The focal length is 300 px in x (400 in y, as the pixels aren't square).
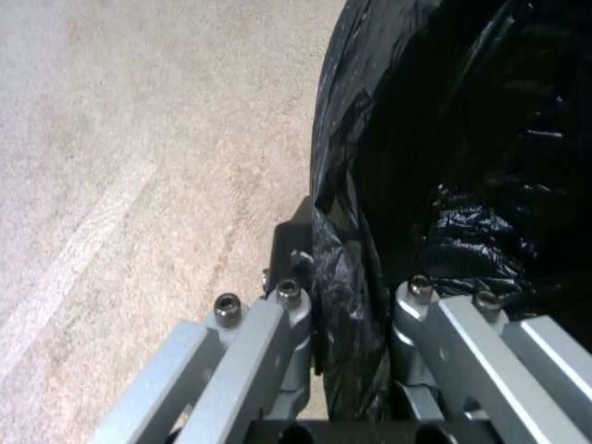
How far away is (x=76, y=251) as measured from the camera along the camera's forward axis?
0.37m

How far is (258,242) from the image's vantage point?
343 millimetres

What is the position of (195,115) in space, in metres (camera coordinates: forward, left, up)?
(0.411, 0.135, 0.114)

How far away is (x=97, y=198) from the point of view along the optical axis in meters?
0.39

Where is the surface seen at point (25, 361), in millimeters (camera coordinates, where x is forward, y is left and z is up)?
(329, 294, -109)

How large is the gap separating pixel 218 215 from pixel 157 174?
10.0cm

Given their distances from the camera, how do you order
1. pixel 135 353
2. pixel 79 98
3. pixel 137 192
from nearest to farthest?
pixel 135 353
pixel 137 192
pixel 79 98

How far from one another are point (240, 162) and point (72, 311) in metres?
0.23

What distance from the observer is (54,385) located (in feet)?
1.04

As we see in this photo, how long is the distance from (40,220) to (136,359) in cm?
21.2

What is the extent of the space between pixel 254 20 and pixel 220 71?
85mm

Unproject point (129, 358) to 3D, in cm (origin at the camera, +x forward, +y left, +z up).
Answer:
(31.7, 17.4, -10.3)

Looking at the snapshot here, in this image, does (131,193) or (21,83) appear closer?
(131,193)

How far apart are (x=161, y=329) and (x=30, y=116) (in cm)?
35.4

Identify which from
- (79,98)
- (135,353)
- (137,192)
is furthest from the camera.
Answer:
(79,98)

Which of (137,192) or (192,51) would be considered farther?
(192,51)

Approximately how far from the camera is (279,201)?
0.35 metres

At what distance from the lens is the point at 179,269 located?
343 mm

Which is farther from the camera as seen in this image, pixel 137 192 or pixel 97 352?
pixel 137 192

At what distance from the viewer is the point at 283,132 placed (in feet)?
1.26

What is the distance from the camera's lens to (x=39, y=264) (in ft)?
1.21

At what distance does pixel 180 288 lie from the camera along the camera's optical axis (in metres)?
0.34

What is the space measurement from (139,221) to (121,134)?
0.12m
